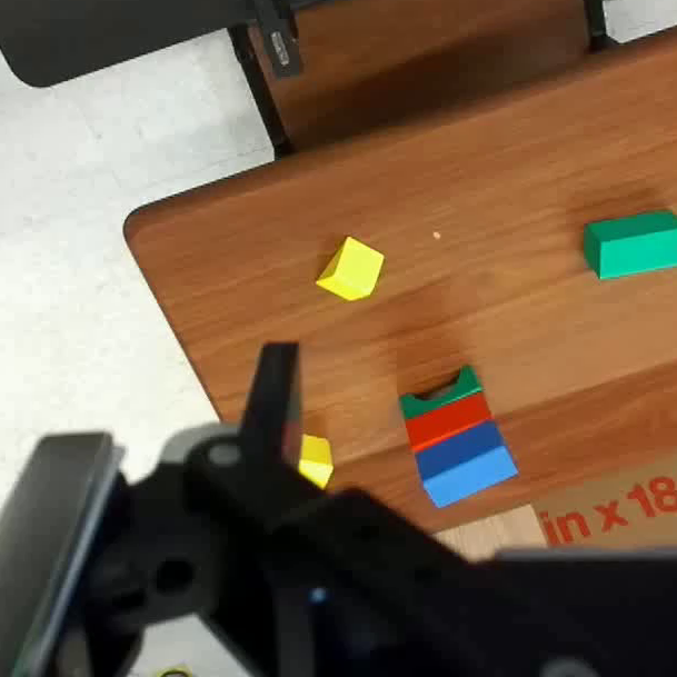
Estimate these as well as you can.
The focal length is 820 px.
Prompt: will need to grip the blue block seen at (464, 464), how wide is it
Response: 40 mm.

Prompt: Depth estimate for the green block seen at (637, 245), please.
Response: 542 mm.

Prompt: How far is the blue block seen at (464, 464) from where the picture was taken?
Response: 556 mm.

